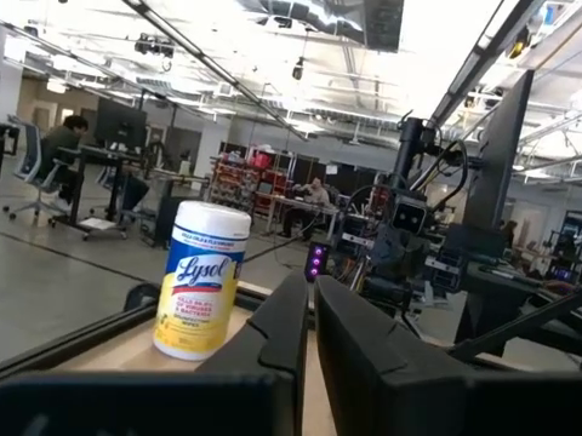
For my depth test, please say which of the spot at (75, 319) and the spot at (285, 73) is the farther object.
The spot at (285, 73)
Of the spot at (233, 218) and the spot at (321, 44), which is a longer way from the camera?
The spot at (321, 44)
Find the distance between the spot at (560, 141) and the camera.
Approximately 4.62 m
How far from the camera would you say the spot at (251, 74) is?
Approximately 4.97 m
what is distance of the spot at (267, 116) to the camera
Approximately 5.22 m
